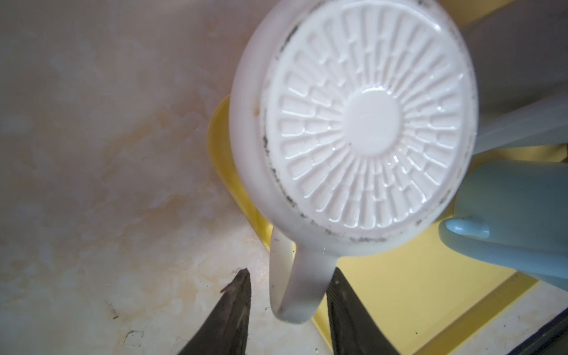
1. Tell me if the spot at pixel (x=392, y=145) is beyond 15 cm from the camera. (yes/no)
no
2. Check whether the spot at pixel (x=339, y=190) lies at a greater depth than the spot at pixel (x=208, y=185). (yes/no)
no
3. Could you estimate how far the spot at pixel (x=247, y=171) is from the camera? No need to be exact.
about 6 cm
4. What's the range from the camera to the spot at pixel (x=315, y=286)? No need to be exact.
about 7 cm
5. How far does the spot at pixel (x=464, y=124) lie from the point of view of this shot? No need to be exact.
about 7 cm
6. How far does the spot at pixel (x=173, y=324) lie from the point of view of this shot? No need to be exact.
about 15 cm
7. distance from the spot at pixel (x=464, y=124) to the spot at pixel (x=208, y=185)? No need to be exact.
about 14 cm
